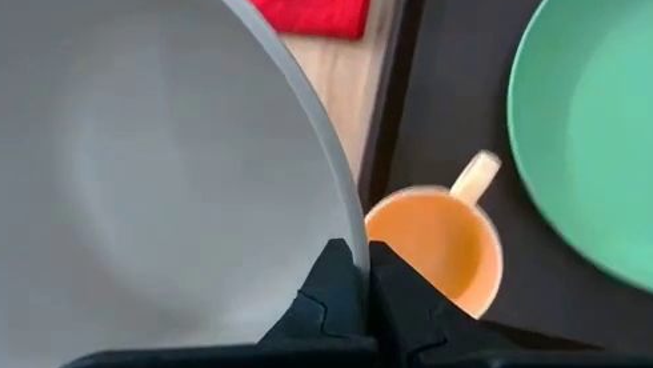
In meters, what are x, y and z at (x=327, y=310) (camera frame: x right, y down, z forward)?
(0.000, 0.020, 0.070)

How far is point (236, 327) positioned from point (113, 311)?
0.048 metres

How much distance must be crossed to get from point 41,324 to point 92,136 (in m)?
0.069

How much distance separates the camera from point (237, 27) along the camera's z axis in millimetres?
116

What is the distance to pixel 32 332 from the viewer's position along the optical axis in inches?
5.93

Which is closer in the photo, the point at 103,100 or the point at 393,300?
the point at 393,300

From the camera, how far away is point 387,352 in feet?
0.246

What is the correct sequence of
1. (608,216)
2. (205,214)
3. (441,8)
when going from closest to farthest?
(205,214) → (608,216) → (441,8)

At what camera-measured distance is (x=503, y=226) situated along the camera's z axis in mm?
326

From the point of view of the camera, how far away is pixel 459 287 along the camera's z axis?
0.274m

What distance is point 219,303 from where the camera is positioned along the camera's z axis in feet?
0.519

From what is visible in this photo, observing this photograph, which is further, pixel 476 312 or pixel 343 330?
pixel 476 312

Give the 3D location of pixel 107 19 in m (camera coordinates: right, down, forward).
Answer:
(-0.065, -0.049, 0.129)

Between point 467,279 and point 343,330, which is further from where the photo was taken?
point 467,279

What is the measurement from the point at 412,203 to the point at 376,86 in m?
0.134

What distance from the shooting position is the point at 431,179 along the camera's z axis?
0.337 meters

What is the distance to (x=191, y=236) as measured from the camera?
159 millimetres

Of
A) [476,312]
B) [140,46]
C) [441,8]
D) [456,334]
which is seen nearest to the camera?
[456,334]

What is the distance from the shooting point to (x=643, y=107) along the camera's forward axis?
30.9 centimetres

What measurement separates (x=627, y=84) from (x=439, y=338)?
0.335 meters

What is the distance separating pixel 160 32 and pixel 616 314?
0.344m

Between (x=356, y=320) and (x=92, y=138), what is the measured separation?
13.1 centimetres

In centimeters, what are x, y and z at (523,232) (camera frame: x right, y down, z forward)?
(14.8, 3.7, 32.2)
